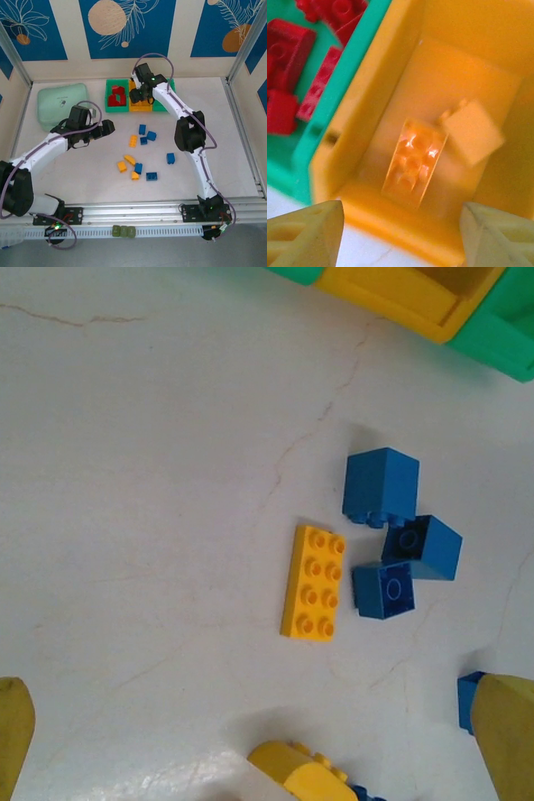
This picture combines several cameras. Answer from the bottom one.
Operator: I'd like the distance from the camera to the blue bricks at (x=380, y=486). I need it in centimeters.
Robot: Looks like 25.7 cm.
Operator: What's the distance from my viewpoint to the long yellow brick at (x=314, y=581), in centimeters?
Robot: Around 25.2 cm.
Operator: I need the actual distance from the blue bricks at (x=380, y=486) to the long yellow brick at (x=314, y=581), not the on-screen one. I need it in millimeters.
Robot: The distance is about 68 mm.
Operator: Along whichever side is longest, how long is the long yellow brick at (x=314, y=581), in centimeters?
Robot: Somewhere around 6.2 cm.
